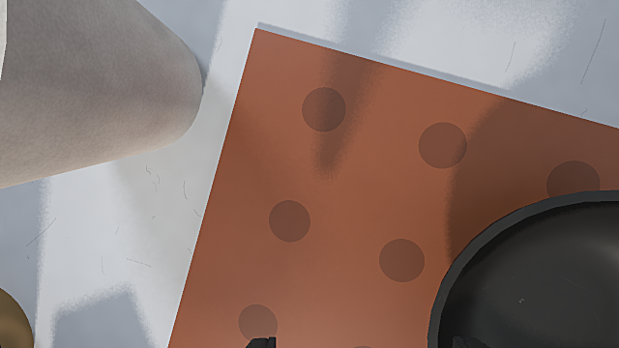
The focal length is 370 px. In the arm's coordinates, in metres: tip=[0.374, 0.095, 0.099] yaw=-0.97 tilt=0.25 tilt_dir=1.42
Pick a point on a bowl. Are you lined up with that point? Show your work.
Bowl: at (537, 278)
Going straight down, the gripper lands at: (366, 298)
Gap right in the picture ≈ 0.060 m
Gap up in the picture ≈ 0.013 m
Picture right, in the arm's axes = (cos(yaw), sin(yaw)) = (cos(-0.97), sin(-0.97)) = (0.565, -0.825)
Picture up, in the arm's axes = (-sin(yaw), cos(yaw)) = (0.825, 0.565)
Move = gap right × picture right + gap up × picture up = 0.060 × (0.565, -0.825) + 0.013 × (0.825, 0.565) = (0.045, -0.042) m
New position = tip + move = (0.374, 0.095) + (0.045, -0.042) = (0.419, 0.053) m
Length of the move = √(0.045² + (-0.042)²) = 0.062 m
Lined up (within 0.02 m)? 0.062 ≥ 0.02, so no
